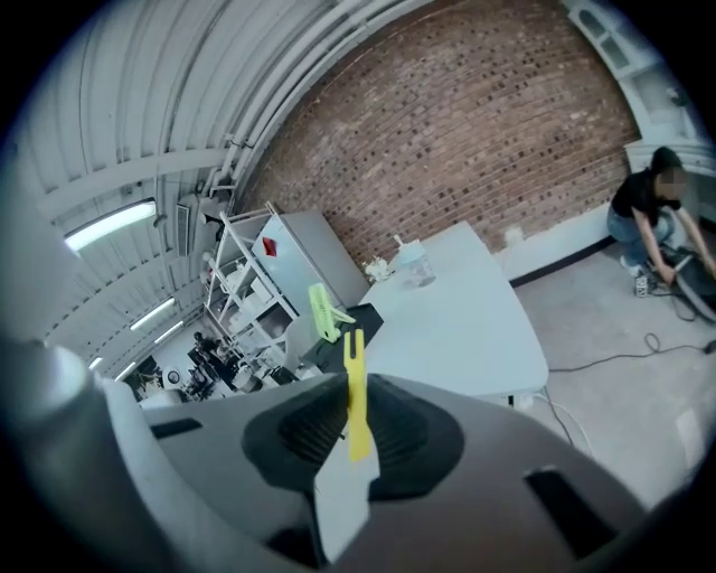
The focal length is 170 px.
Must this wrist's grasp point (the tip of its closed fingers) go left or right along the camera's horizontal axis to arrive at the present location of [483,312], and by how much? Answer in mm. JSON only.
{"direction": "right", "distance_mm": 275}

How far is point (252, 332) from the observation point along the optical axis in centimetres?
225.8

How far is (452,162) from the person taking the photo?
99.9 centimetres

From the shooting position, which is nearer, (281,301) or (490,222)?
(490,222)

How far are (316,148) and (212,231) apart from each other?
2.15m

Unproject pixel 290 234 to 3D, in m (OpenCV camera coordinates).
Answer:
(-0.501, -0.403, 1.162)

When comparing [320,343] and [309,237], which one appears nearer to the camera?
[320,343]

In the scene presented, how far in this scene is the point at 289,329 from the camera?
125.0 cm

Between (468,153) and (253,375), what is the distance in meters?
4.34

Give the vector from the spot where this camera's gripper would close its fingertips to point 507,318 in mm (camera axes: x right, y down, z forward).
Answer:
(292, 3, 155)

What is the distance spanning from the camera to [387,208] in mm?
1377

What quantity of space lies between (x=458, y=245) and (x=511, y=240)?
2.818 feet

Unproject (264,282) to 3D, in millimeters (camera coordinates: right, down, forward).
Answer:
(-875, -64, 1460)

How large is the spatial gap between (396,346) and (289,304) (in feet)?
4.56

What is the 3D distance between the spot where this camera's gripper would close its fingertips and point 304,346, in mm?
1262

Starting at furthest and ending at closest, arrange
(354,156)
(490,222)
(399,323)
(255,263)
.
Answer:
(255,263) → (354,156) → (490,222) → (399,323)

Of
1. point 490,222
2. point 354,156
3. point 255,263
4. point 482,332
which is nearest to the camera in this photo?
point 482,332

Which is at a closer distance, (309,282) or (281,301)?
(309,282)

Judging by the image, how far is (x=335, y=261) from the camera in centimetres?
145.5

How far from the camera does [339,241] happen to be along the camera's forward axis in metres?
1.63

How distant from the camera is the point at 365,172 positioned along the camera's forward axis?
4.232 ft

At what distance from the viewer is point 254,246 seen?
1363mm

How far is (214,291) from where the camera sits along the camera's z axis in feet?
8.36

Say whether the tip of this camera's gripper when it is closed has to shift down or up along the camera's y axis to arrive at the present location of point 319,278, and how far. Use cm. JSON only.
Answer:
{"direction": "up", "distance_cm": 13.8}

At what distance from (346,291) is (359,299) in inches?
7.00

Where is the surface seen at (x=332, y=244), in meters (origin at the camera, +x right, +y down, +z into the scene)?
(-0.237, -0.414, 1.523)

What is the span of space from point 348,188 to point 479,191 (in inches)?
43.19
